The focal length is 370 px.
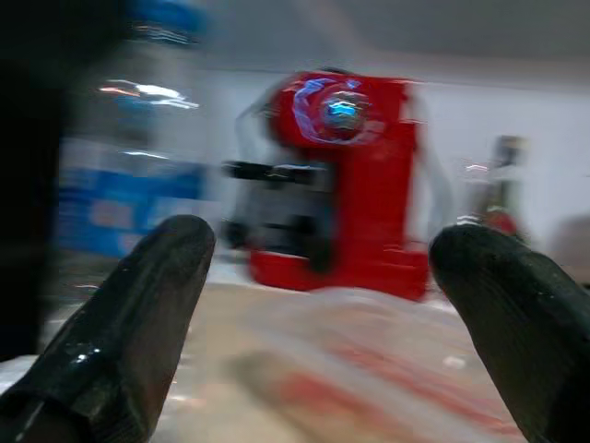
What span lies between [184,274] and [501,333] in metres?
0.07

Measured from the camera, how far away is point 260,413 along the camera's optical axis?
19.9 cm

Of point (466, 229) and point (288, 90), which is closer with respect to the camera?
point (466, 229)

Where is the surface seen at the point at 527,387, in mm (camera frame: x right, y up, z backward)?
(44, -31, -67)

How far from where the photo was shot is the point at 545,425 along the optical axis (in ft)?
0.21

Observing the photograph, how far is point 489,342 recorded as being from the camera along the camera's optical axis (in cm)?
7.8

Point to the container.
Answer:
(350, 368)

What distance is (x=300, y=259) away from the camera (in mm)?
488

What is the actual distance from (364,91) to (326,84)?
0.05 metres

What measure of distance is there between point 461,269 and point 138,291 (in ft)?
0.23

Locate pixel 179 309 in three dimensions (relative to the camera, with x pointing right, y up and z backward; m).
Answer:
(-0.024, -0.019, -0.076)

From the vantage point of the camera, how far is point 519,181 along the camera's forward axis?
0.62 metres

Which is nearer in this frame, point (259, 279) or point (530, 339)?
point (530, 339)

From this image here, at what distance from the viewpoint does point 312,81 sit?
1.509ft

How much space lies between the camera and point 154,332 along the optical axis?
6.4cm

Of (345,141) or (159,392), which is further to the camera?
(345,141)

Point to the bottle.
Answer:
[121,185]

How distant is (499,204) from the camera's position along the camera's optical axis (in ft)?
1.91
